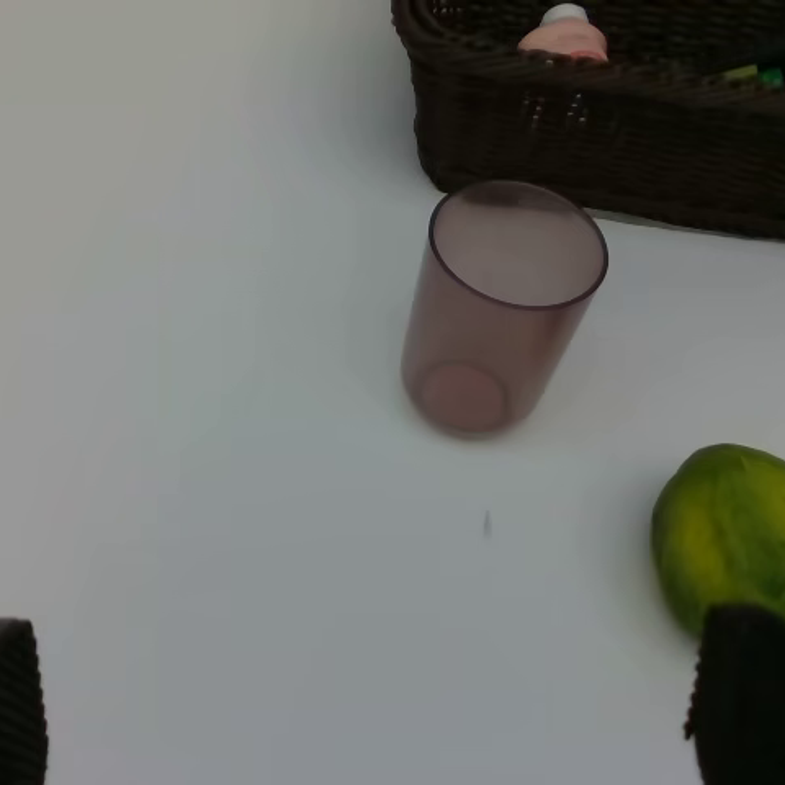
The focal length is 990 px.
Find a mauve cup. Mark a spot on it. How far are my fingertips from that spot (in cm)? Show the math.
Where the fingertips would meet: pixel (371, 641), depth ≈ 12.4 cm
Mauve cup: pixel (515, 262), depth ≈ 40.5 cm
Forward = object depth − fingertip depth = 40.5 − 12.4 = 28.1 cm
Right of the fingertips ≈ 6.7 cm
Down from the fingertips ≈ -8.6 cm
Distance = √(forward² + right² + down²) = √(28.1² + 6.7² + (-8.6)²) = 30.1 cm
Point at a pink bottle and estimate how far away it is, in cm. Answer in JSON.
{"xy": [566, 31], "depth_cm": 53.5}
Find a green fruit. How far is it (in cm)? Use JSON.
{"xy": [736, 519], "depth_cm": 36.3}
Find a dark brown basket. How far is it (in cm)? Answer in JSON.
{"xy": [646, 138], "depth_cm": 47.5}
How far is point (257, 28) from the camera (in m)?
0.593
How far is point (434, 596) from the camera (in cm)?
38.9
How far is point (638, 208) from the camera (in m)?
0.521
